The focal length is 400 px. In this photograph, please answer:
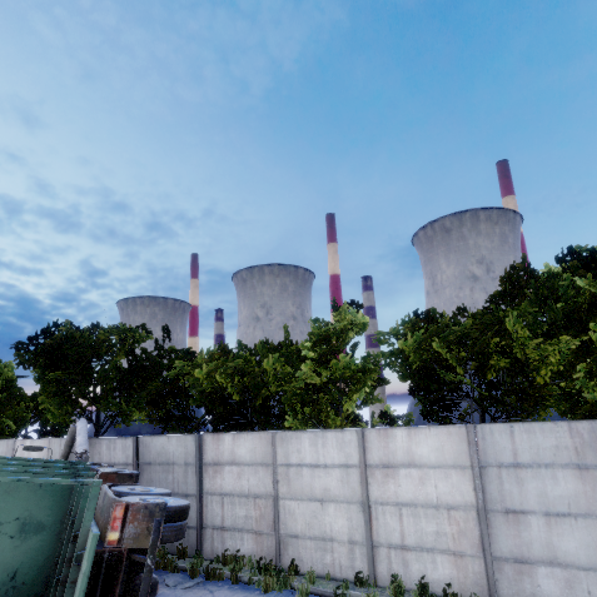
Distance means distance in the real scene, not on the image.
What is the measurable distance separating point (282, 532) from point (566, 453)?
7500 millimetres

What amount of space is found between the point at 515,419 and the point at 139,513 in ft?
35.1

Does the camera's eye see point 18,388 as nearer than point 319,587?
No

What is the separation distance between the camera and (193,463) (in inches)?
508

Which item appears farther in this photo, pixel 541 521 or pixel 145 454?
pixel 145 454

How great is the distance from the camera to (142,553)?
22.7ft

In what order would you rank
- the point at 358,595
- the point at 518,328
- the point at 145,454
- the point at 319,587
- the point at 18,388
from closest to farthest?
1. the point at 358,595
2. the point at 319,587
3. the point at 518,328
4. the point at 145,454
5. the point at 18,388

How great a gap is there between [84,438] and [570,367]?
16.4 metres

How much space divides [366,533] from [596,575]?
4.80m

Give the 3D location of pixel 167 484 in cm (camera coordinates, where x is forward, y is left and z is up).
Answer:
(1331, 439, -634)

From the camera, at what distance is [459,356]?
12.9 metres

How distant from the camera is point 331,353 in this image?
42.8ft

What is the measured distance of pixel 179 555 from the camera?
12.2 metres

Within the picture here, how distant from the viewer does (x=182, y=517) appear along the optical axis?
7.26m

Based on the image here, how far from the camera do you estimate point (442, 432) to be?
9410 mm

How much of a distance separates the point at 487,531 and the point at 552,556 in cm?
127

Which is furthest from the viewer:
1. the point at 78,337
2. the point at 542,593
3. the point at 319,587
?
the point at 78,337

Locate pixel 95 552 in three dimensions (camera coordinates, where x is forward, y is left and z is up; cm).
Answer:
(635, 324, -411)

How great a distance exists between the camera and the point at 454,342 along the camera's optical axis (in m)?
12.7

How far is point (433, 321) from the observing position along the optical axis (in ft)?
47.3

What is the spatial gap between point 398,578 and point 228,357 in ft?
32.4

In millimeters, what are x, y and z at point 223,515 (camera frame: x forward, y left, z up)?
(12036, 2284, -6707)

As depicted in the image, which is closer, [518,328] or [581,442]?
[581,442]
